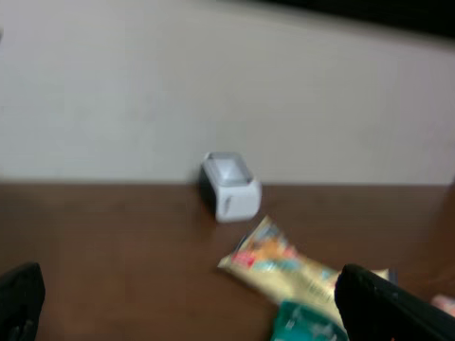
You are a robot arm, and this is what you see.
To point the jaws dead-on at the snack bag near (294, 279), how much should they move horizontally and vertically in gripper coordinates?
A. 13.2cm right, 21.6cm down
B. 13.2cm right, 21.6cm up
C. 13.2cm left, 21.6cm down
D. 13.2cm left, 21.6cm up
A
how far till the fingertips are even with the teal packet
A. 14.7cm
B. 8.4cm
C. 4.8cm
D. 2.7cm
A
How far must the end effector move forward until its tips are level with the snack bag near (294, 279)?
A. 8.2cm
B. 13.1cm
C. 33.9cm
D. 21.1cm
D
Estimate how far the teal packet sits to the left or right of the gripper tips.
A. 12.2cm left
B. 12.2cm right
B
